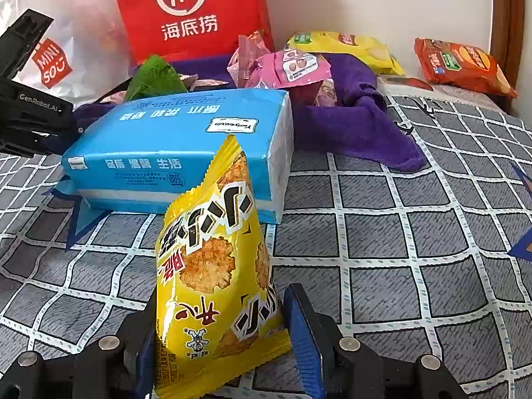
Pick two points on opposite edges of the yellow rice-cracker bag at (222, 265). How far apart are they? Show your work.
Physical size ≈ 4.0 cm
Edge pixels: (156, 282), (268, 255)
Size in pixels = sqrt((268 - 156)^2 + (282 - 255)^2) = 115 px
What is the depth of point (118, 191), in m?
0.19
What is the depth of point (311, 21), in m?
0.40
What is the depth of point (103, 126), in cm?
18.9
